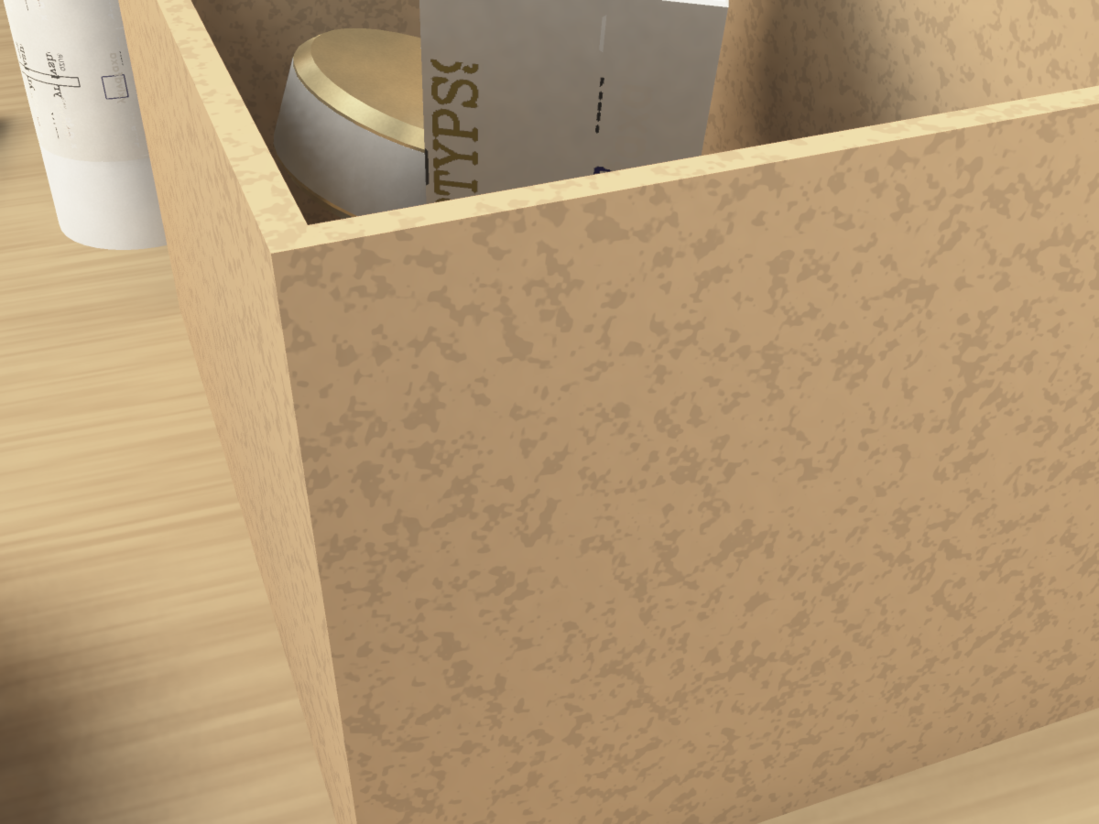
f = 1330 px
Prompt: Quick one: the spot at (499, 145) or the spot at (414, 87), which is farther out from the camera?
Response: the spot at (414, 87)

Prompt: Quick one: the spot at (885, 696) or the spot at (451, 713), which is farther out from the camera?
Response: the spot at (885, 696)

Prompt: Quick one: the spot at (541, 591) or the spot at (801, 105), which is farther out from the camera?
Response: the spot at (801, 105)

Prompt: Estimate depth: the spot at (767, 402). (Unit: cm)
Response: 24.4 cm

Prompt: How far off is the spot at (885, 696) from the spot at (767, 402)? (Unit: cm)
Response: 9.9 cm

